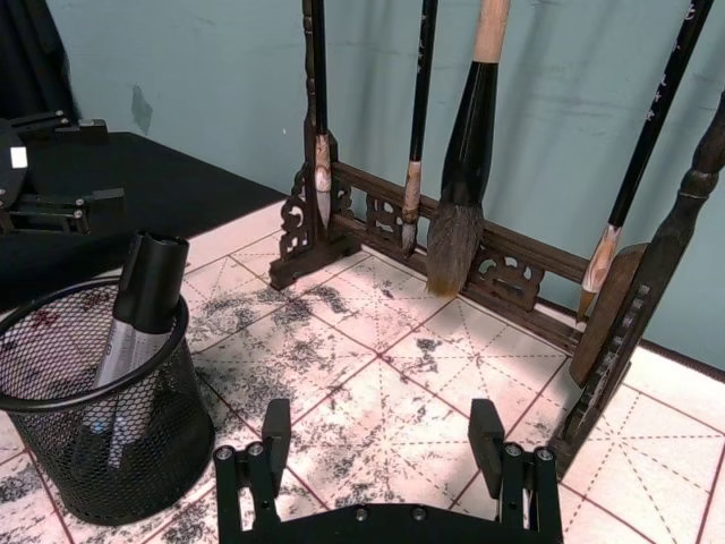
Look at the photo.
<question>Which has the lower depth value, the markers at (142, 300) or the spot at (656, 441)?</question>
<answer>The markers at (142, 300).</answer>
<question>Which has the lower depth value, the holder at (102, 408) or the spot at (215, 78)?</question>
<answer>The holder at (102, 408).</answer>
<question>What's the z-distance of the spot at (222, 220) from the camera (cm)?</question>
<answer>Around 49.8 centimeters.</answer>
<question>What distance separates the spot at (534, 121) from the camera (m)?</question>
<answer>Around 0.342 meters.</answer>
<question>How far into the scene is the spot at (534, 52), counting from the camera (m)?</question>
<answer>Around 0.321 meters.</answer>
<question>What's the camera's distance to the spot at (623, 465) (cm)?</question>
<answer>Around 25.6 centimeters.</answer>
